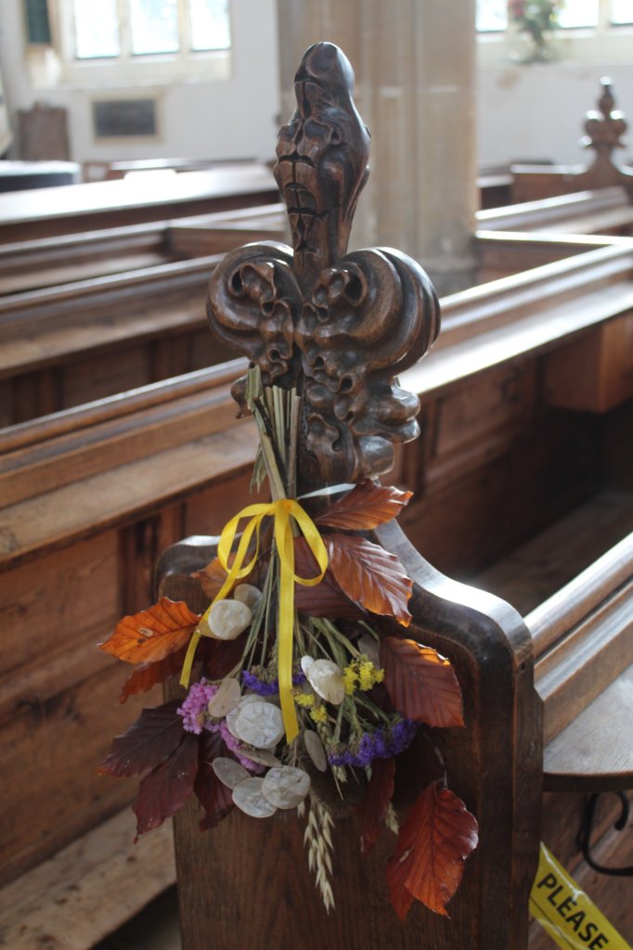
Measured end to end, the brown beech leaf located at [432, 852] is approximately 0.083 meters.
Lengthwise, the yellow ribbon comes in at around 0.152 meters.
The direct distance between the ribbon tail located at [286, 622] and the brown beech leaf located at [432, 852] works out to 0.166 meters.
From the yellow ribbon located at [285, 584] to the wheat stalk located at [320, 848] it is 0.170 meters.
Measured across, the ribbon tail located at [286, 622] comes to 0.010 meters.
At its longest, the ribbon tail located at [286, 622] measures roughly 0.148 meters.
